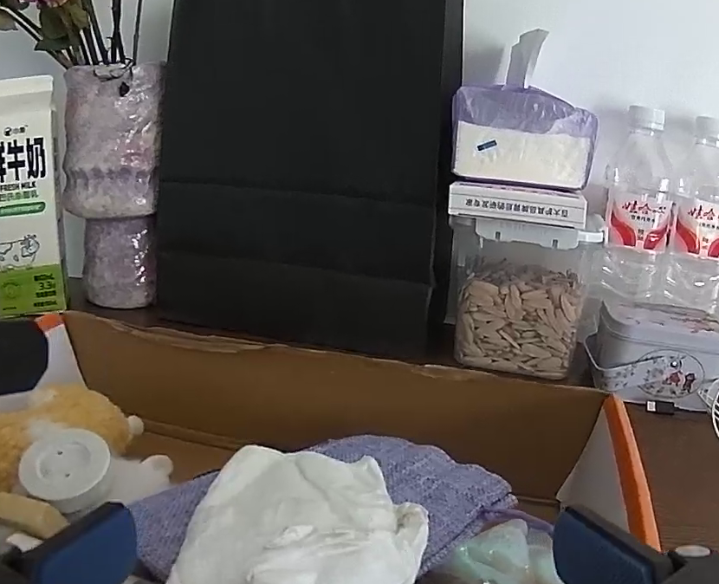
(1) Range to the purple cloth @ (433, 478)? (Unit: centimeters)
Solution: Around 25.6 cm
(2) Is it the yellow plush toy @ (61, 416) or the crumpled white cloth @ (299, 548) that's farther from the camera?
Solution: The yellow plush toy
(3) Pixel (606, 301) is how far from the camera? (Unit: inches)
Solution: Around 19.7 in
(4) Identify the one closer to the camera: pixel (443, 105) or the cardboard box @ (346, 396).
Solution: The cardboard box @ (346, 396)
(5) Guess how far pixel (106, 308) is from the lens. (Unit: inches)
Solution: Around 24.2 in
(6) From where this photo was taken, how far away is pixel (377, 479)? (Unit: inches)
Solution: Around 9.4 in
